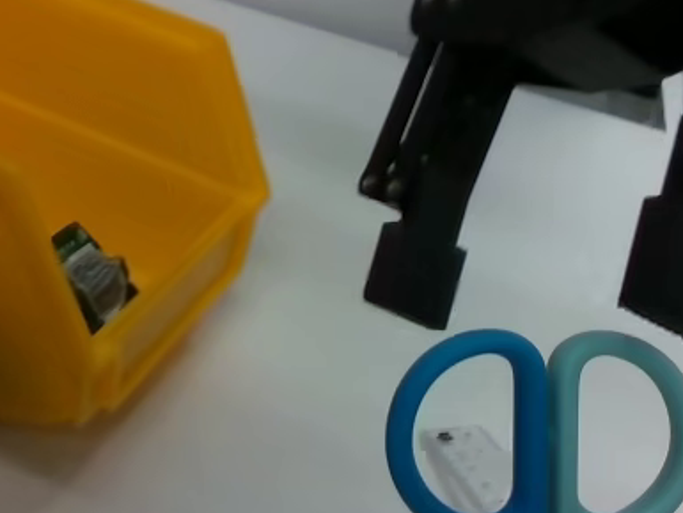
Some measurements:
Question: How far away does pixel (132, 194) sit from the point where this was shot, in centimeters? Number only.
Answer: 46.1

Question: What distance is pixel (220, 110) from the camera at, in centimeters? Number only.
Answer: 43.5

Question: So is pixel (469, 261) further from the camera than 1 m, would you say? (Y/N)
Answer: N

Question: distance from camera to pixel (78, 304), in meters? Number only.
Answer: 0.379

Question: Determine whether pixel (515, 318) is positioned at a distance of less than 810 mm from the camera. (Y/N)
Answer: Y

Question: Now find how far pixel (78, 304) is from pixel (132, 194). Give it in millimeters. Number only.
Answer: 93

